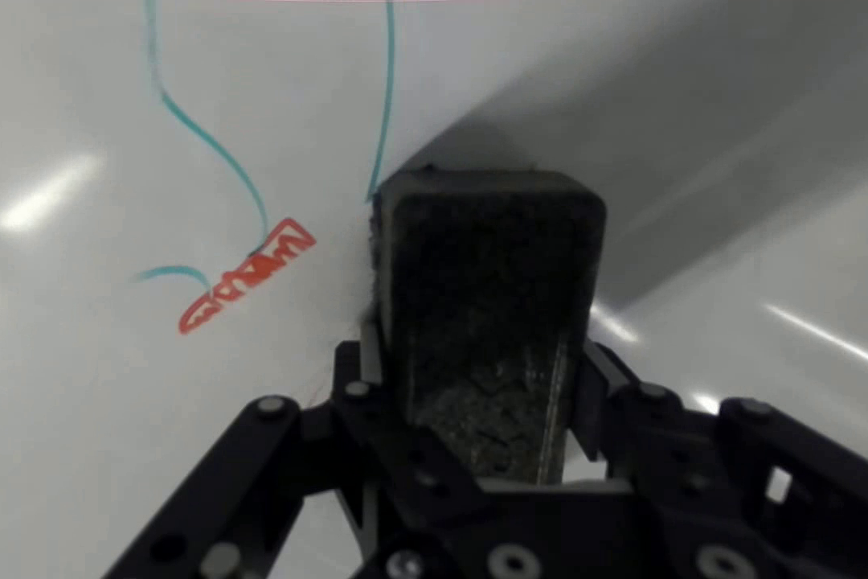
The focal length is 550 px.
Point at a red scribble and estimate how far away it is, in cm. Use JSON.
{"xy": [248, 274], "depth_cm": 15.0}
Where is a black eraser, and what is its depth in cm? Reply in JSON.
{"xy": [493, 289], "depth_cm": 12.8}
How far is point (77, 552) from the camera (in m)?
0.179
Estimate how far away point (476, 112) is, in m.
0.141
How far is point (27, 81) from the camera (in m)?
0.123
